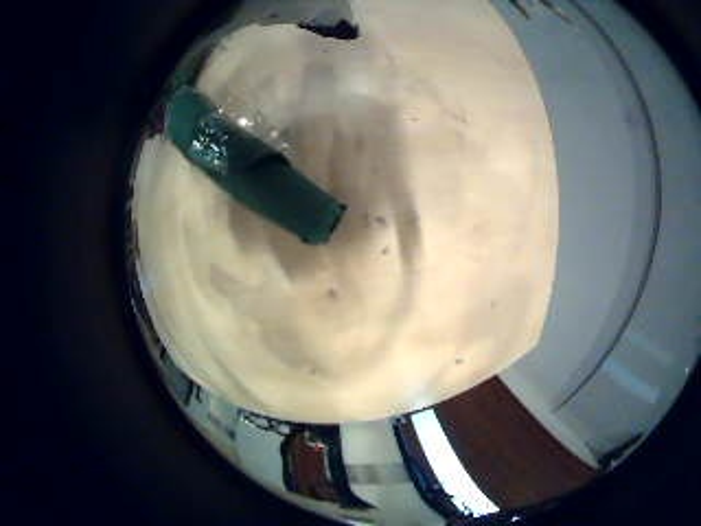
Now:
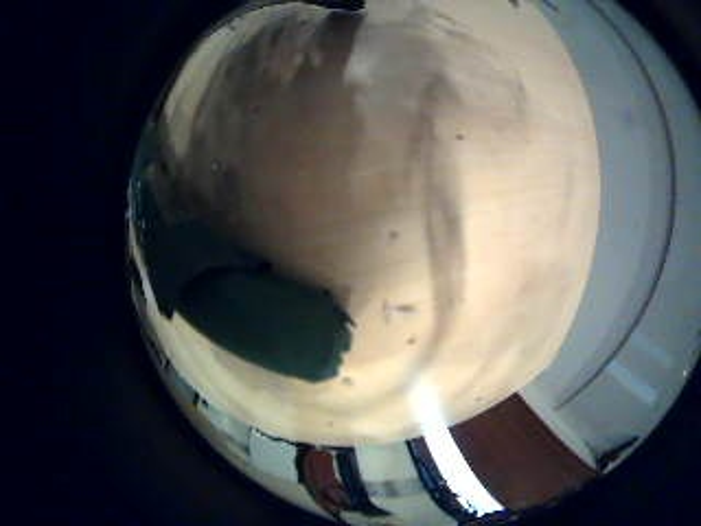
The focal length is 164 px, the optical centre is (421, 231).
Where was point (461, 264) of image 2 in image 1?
[412, 201]
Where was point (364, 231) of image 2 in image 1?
[357, 176]
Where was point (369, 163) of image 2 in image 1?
[361, 143]
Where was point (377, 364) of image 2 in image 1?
[357, 277]
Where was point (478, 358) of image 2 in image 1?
[439, 294]
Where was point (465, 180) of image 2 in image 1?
[412, 153]
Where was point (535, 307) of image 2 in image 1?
[487, 257]
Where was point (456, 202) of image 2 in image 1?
[407, 164]
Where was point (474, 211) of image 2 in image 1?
[418, 170]
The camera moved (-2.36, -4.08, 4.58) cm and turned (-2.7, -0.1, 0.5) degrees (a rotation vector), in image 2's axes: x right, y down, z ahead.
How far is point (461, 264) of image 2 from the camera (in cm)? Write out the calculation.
Same point in image 1: (412, 201)
Lens distortion: small
With the camera's turn undone = (412, 201) rotated by (2.7, 0.1, -0.5) degrees = (412, 193)
Disparity in y = 193 - 264 = -71 px
Pixels from centre = 193 - 231 = -38 px
Depth = (focal length * move down - pixels from centre * move ahead) / disparity = (164 * (-4.08) - (-38) * 4.58) / (-71) = (-669.12 - (-174.04)) / (-71) = -495.08 / (-71) = 7.0 cm
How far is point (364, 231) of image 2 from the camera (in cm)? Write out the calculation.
Same point in image 1: (357, 176)
Lens distortion: small
With the camera's turn undone = (357, 176) rotated by (2.7, 0.1, -0.5) degrees = (356, 168)
Disparity in y = 168 - 231 = -63 px
Pixels from centre = 168 - 231 = -63 px
Depth = (focal length * move down - pixels from centre * move ahead) / disparity = (164 * (-4.08) - (-63) * 4.58) / (-63) = (-669.12 - (-288.54)) / (-63) = -380.58 / (-63) = 6.0 cm
